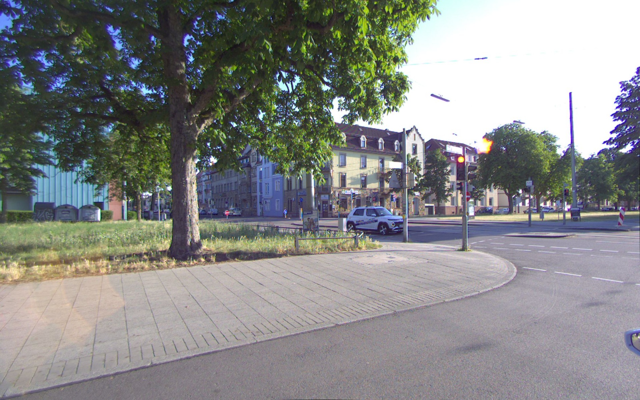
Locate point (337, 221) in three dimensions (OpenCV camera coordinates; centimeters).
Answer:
(63, 80, 1402)

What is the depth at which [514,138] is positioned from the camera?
57269 mm

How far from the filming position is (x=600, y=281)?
248 inches

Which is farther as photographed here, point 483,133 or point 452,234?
point 483,133

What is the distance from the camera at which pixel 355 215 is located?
66.1ft

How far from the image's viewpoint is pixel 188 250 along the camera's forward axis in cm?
775

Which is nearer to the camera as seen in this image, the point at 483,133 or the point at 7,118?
the point at 7,118

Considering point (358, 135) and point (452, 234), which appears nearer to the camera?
point (452, 234)

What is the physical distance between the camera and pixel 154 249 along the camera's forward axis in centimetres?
763

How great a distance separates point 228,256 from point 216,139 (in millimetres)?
3343

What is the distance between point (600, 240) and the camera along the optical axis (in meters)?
12.7

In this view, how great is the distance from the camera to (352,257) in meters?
8.11

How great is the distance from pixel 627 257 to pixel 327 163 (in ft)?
158

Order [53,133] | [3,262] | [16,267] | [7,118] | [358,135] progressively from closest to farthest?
[16,267] → [3,262] → [7,118] → [53,133] → [358,135]

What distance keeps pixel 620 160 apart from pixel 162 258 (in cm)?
3876

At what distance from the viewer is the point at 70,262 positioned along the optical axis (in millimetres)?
6646

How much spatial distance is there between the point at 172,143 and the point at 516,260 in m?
9.17

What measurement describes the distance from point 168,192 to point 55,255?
2.70 meters

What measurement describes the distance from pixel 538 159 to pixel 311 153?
202ft

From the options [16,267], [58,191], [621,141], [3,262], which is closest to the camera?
[16,267]

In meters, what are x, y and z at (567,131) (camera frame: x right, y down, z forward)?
(22.93, -6.36, 30.67)

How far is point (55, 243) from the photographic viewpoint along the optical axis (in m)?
9.33

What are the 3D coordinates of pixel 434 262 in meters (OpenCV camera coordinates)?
(2.64, 1.36, 7.72)
